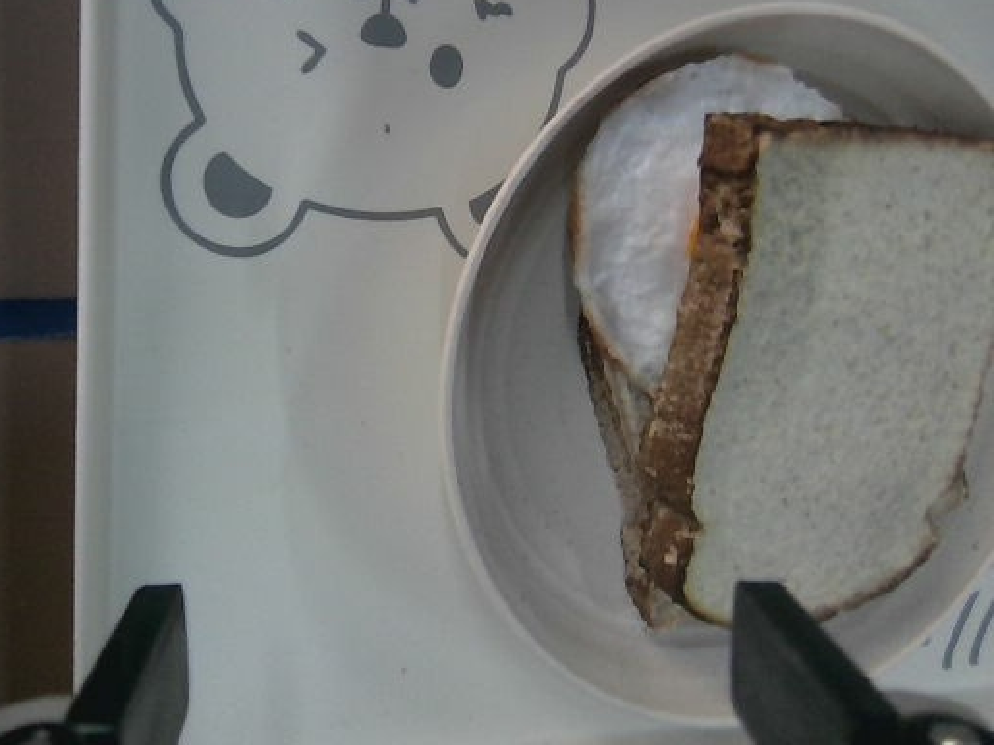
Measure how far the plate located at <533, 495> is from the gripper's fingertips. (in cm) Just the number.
9.5
